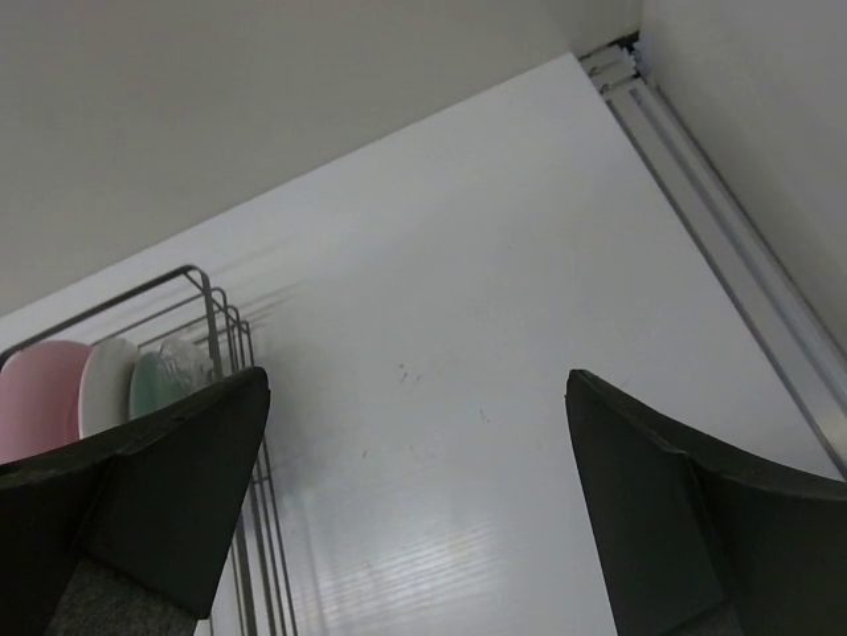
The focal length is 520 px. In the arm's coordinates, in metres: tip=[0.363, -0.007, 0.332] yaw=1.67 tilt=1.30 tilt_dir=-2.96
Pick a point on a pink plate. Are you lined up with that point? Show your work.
Pink plate: pixel (40, 380)
Spot straight below the gripper: (549, 489)
Offset right in the picture: about -0.349 m
Offset up in the picture: about 0.068 m
Picture right, in the arm's axes = (cos(yaw), sin(yaw)) = (cos(1.67), sin(1.67)) = (-0.099, 0.995)
Picture up, in the arm's axes = (-sin(yaw), cos(yaw)) = (-0.995, -0.099)
Move = offset right * picture right + offset up * picture up = -0.349 * (-0.099, 0.995) + 0.068 * (-0.995, -0.099) = (-0.033, -0.354) m
New position = tip + move = (0.363, -0.007) + (-0.033, -0.354) = (0.330, -0.361) m
Length of the move = sqrt((-0.033)^2 + (-0.354)^2) = 0.356 m
Lined up (within 0.02 m)? 0.356 >= 0.02, so no
